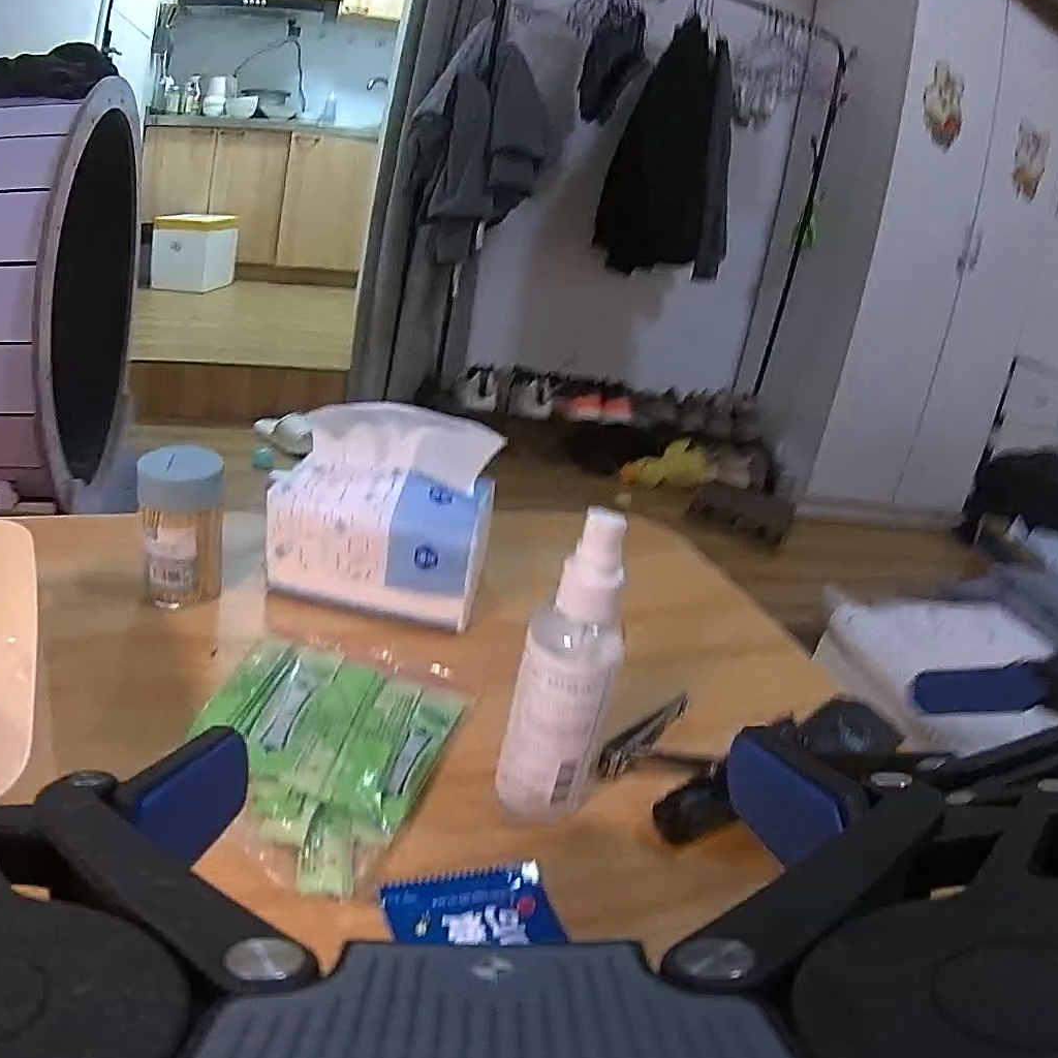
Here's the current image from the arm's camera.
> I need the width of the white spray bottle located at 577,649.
35 mm
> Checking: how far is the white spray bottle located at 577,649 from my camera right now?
272 mm
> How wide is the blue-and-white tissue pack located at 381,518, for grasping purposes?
119 mm
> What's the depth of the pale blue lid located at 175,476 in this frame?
362 mm
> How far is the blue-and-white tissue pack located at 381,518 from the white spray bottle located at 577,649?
157 mm
